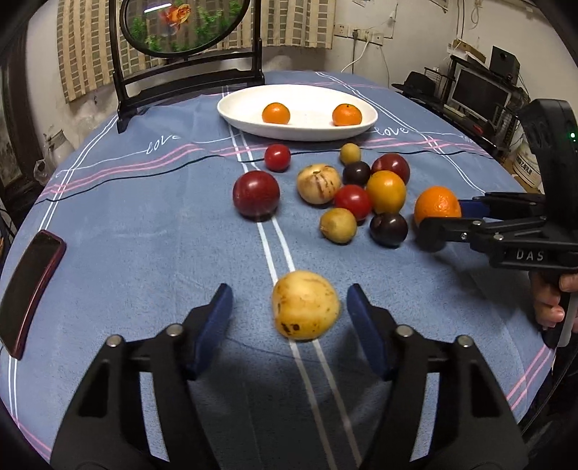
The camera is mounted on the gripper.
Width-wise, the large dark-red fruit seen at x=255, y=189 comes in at 0.04 meters.
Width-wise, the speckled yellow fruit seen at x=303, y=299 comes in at 0.04 meters.
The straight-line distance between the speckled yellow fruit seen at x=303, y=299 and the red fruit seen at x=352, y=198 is 0.10 meters.
